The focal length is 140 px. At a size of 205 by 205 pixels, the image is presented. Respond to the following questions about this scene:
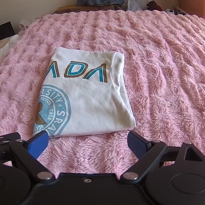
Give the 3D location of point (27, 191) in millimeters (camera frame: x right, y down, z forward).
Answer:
(-28, 35, 43)

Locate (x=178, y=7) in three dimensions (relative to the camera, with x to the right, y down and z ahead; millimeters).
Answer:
(996, -1173, 1337)

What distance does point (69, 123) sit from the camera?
0.334m

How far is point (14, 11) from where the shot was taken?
1.460 meters

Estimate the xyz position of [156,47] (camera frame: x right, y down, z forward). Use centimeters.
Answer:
(22.0, -21.6, 52.1)

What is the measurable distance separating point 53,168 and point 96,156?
0.321ft

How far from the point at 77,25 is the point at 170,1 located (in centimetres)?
141.2

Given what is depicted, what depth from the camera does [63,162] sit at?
0.955 ft

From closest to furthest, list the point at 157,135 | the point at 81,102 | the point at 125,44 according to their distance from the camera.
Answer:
the point at 157,135 < the point at 81,102 < the point at 125,44

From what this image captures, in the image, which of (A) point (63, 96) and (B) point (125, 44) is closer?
(A) point (63, 96)

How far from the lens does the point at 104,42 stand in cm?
55.3

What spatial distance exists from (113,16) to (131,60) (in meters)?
0.526

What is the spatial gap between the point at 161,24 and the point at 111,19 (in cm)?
28.1

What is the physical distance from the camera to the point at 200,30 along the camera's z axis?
0.628m

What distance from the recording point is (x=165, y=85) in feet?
1.354

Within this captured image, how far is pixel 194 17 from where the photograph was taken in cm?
76.0

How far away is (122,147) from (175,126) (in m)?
0.143

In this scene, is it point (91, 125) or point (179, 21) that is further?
point (179, 21)

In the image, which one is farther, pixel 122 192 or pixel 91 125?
pixel 91 125

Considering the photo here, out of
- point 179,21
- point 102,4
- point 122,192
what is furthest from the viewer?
point 102,4

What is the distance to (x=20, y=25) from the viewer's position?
1.496m

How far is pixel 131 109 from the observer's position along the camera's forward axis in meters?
0.363

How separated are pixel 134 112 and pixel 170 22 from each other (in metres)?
0.696
